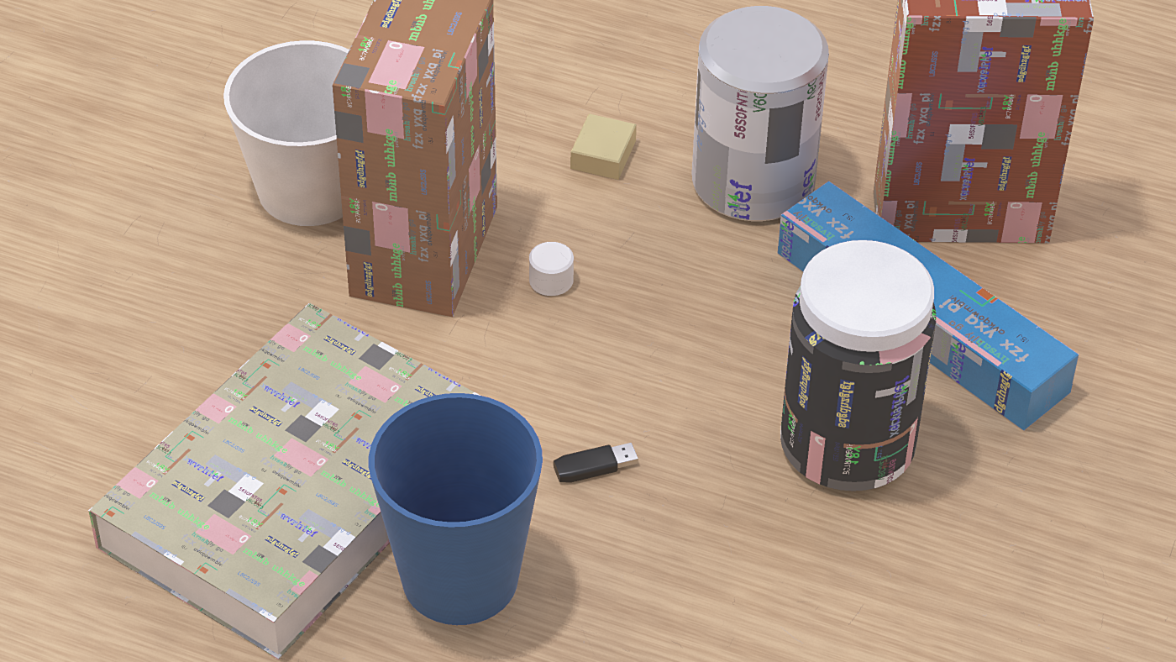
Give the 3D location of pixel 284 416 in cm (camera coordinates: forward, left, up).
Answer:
(142.5, 16.2, -4.6)

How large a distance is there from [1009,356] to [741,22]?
9.78 inches

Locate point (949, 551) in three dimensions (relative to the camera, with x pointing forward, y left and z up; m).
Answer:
(1.410, -0.191, -0.117)

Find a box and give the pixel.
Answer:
[979,117]

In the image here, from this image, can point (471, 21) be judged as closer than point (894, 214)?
Yes

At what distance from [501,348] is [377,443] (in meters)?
0.191

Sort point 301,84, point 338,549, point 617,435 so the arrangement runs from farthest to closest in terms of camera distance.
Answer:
1. point 301,84
2. point 617,435
3. point 338,549

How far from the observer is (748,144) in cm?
152.4

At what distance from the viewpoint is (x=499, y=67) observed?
1.664 meters

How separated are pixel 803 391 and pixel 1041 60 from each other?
9.24 inches

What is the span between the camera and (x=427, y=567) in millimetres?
1330

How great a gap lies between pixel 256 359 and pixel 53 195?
212 mm

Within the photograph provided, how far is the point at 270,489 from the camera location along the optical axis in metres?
1.391

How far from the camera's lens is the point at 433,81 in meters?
1.410

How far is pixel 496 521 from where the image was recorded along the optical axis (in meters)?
1.299

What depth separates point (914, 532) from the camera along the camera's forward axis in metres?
1.418

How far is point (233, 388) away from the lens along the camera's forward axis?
143.8 cm

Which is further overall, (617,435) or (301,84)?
(301,84)
